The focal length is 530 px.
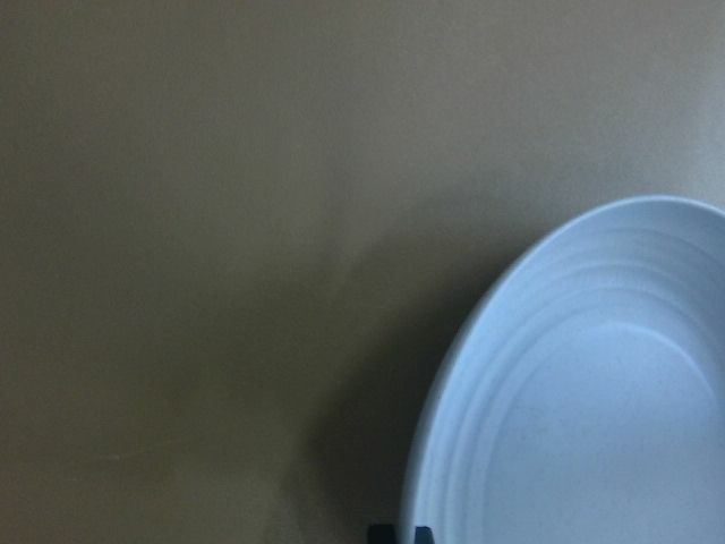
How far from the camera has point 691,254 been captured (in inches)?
7.99

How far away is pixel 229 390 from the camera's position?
0.164 metres

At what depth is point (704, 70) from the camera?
226mm

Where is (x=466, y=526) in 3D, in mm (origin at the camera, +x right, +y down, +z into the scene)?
(35, 85, 179)

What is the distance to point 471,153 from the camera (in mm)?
190

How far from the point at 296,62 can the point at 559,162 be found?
0.105 metres

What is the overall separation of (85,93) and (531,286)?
0.499ft

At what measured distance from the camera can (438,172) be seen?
0.611 ft

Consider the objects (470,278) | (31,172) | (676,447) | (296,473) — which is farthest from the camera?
(676,447)

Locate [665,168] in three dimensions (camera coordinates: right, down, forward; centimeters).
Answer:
(12.6, -4.5, 22.0)

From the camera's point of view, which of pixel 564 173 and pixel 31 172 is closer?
pixel 31 172

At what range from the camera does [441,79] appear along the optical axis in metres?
0.186

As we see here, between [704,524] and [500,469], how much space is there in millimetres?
107

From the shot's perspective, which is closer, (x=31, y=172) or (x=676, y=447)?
(x=31, y=172)

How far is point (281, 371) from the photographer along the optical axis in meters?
0.169

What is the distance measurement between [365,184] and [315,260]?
3.1 cm

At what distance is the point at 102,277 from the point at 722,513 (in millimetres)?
260

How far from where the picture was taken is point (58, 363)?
0.487 feet

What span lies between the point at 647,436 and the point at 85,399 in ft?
0.671

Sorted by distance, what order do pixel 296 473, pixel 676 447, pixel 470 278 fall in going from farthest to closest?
pixel 676 447
pixel 470 278
pixel 296 473

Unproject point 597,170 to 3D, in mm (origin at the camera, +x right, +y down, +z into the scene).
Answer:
(93, -41, 208)

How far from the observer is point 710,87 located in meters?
0.228

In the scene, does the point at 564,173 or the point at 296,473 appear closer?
the point at 296,473
